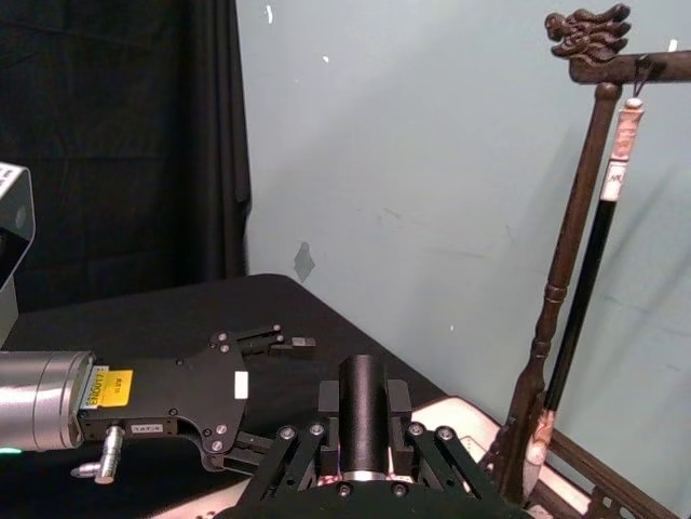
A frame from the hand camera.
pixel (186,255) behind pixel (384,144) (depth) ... 409 millimetres
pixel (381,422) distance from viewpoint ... 155 millimetres
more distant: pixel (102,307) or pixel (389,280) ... Pixel (102,307)
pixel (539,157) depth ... 375 millimetres
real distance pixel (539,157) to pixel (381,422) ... 310 millimetres
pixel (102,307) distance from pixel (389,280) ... 445 millimetres
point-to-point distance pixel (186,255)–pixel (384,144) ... 590 millimetres
